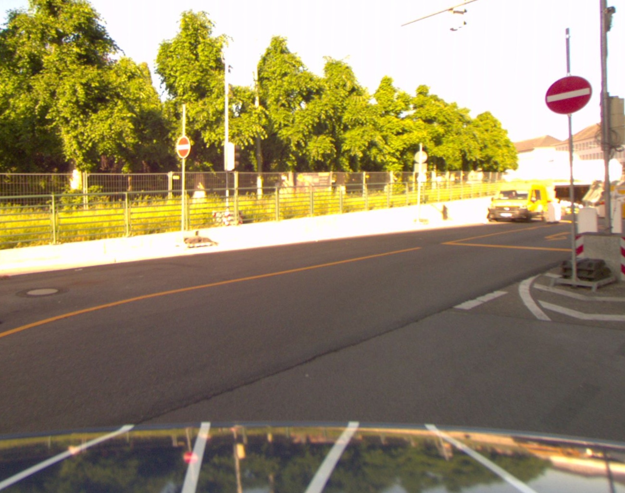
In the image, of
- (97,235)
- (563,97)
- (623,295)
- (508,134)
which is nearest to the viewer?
(563,97)

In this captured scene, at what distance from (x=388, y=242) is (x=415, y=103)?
30.8m

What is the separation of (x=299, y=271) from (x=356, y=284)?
1.73m

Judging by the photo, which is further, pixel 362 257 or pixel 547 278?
pixel 362 257

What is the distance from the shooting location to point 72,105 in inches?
565

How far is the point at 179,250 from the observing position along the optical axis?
39.9 ft

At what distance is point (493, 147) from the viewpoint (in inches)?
2225

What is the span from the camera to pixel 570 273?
28.0 ft

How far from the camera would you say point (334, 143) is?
105ft

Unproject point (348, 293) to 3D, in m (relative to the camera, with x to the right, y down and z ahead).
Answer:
(0.51, 0.78, 7.96)

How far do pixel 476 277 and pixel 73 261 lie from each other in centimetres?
892

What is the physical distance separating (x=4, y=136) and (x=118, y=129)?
28.6 ft

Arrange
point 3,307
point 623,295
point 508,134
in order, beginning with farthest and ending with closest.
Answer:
point 508,134
point 623,295
point 3,307

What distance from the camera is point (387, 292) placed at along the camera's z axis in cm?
808

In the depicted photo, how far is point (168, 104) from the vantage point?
63.9ft

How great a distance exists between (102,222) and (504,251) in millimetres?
11756

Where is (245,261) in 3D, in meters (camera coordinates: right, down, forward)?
(-1.81, 0.40, 11.31)

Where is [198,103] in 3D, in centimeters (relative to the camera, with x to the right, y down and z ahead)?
(-599, -742, 2159)

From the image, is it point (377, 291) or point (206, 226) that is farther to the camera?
point (206, 226)

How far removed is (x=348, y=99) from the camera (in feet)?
103

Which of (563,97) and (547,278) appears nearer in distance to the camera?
(563,97)

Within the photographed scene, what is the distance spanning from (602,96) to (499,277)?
3683 millimetres

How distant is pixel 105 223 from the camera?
39.1ft
